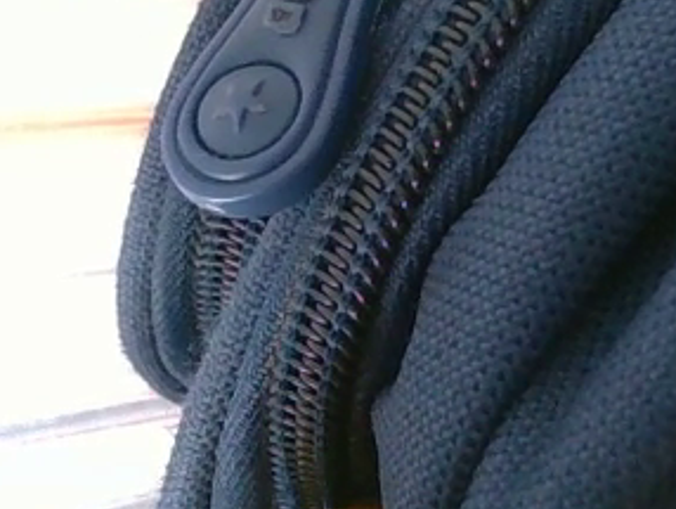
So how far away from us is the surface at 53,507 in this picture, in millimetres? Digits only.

690

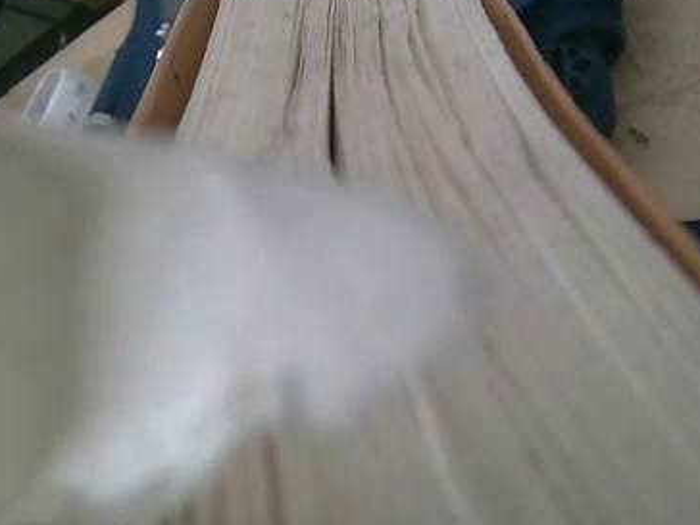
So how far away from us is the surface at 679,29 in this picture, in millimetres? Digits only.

310

